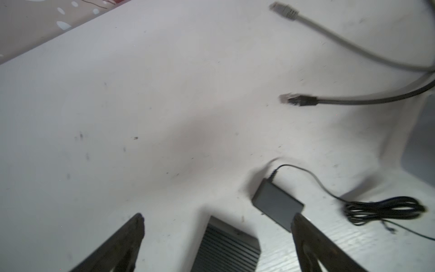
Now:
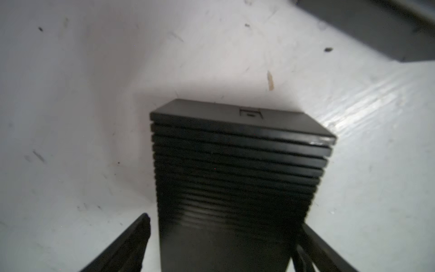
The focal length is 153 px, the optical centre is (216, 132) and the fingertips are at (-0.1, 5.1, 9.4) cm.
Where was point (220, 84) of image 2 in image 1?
[225, 213]
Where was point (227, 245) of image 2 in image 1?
out of view
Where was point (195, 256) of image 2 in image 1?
out of view
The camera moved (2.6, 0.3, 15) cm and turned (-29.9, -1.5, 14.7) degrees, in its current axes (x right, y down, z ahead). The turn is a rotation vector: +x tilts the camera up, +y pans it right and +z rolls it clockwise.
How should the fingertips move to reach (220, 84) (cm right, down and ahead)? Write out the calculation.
Same point in image 1: (225, 213)
Lens distortion: small, but non-square pixels can throw off triangulation
Estimated depth: about 7.6 cm
Right of the camera: about 0.2 cm
Down from the camera: about -2.2 cm
Offset = (right, down, depth) - fingertips = (0.2, -2.2, 7.6) - (-0.1, 5.1, 9.4) = (0.3, -7.3, -1.8) cm
Between the fingers? no
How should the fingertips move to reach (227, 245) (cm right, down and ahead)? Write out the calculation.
Same point in image 1: out of view, so can't triangulate
Estimated depth: about 7.4 cm
Right of the camera: about 0.5 cm
Down from the camera: about 5.1 cm
Offset = (right, down, depth) - fingertips = (0.5, 5.1, 7.4) - (-0.1, 5.1, 9.4) = (0.6, 0.0, -2.0) cm
Between the fingers? yes
